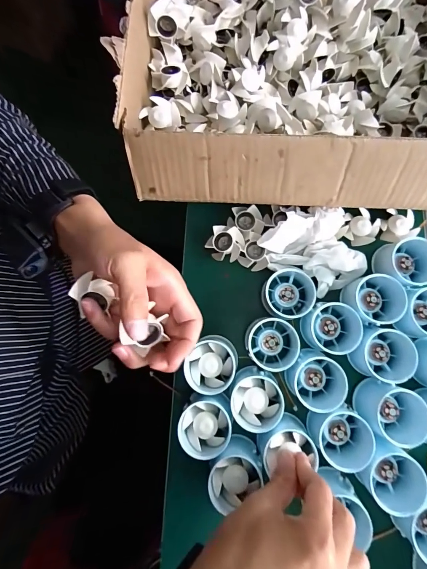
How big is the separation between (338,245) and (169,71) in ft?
0.92

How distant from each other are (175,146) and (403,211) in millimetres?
275

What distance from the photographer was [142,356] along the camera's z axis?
29.1 cm

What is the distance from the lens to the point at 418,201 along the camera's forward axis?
1.061 feet

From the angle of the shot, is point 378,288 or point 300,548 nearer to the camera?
point 300,548

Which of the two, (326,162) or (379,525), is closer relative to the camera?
(326,162)

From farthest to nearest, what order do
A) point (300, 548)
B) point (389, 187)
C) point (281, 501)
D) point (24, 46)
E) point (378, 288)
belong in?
point (24, 46) > point (378, 288) > point (389, 187) > point (281, 501) > point (300, 548)

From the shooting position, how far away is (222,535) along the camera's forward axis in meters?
0.25

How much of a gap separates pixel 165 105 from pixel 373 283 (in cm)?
31.5

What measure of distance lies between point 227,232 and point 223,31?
0.25 metres

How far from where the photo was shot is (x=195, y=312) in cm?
28.9

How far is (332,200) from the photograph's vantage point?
1.080 feet

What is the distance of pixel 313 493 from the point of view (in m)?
0.27

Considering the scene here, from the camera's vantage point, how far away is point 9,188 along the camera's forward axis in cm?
32.3

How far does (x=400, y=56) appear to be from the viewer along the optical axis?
341 mm

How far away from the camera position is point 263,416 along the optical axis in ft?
1.15

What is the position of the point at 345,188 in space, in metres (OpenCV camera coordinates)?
(0.137, -0.103, 0.313)

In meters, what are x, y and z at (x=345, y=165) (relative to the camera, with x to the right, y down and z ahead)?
(0.127, -0.117, 0.287)

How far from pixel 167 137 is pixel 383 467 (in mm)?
383

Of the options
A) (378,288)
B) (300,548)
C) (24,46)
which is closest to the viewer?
(300,548)

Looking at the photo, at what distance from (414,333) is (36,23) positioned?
1647mm

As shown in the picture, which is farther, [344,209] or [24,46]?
[24,46]

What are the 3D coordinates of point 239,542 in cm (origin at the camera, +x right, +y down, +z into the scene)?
(1.9, 17.2, 24.5)
